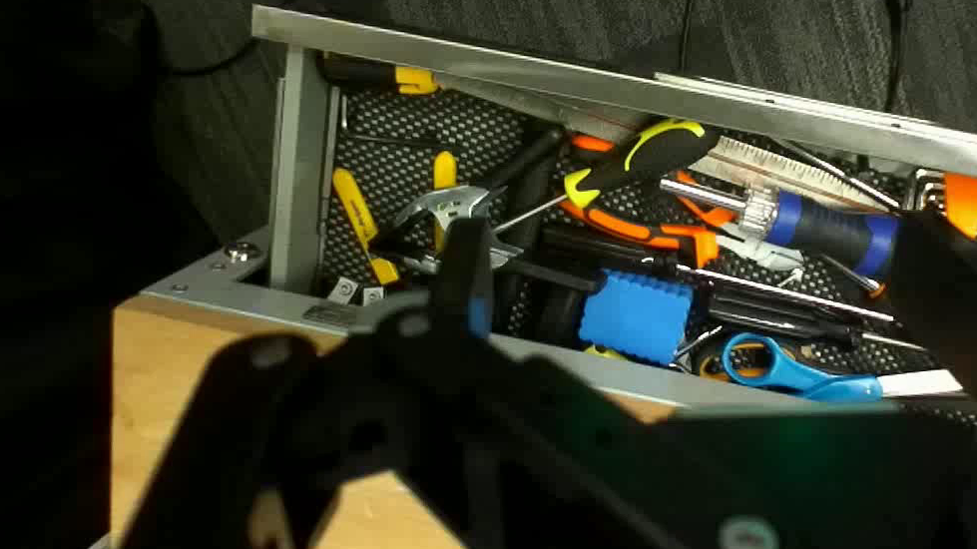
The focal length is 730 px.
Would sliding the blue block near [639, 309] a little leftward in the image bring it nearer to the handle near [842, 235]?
no
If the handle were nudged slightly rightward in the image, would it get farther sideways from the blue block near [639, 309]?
yes
